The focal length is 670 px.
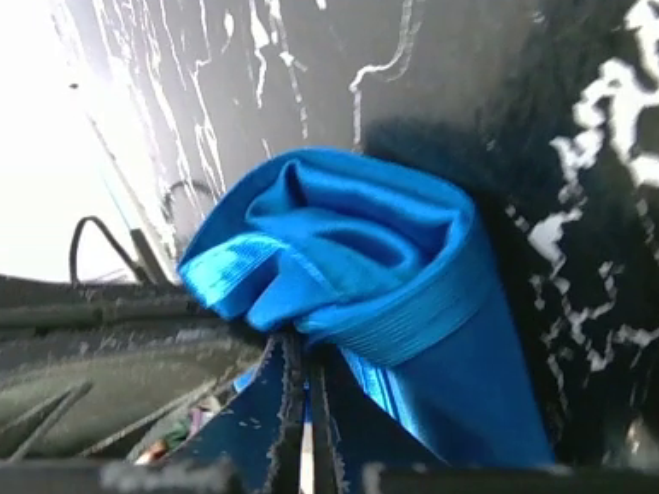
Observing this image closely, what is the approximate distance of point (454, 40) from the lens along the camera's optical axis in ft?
0.324

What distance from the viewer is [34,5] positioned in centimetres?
60.2

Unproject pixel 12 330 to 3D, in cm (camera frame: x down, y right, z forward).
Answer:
(1.7, -6.3, 13.1)

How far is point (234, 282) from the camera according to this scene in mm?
128

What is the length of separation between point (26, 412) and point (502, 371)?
3.76 inches

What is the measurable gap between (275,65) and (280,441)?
0.105 meters

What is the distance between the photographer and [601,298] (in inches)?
3.61

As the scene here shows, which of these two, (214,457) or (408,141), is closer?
(214,457)

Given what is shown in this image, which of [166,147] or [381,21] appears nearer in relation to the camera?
[381,21]

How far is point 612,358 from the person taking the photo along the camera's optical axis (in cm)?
9.4

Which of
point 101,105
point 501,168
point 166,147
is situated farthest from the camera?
point 101,105

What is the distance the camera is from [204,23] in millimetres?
201

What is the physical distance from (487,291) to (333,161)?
4.4 cm

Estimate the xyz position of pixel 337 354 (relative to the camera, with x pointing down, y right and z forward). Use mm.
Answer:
(20, 1, 123)

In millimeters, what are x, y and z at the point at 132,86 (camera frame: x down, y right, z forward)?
(-84, -104, 349)

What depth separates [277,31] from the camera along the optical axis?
0.508ft

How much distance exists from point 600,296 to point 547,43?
0.113ft

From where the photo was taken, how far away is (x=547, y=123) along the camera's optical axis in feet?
0.289

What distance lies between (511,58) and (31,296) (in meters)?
0.102

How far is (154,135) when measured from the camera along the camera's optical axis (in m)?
0.343

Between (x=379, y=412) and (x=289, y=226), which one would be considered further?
(x=289, y=226)

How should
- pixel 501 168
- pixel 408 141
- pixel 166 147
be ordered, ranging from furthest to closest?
pixel 166 147 → pixel 408 141 → pixel 501 168

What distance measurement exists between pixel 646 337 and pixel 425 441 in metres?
0.042
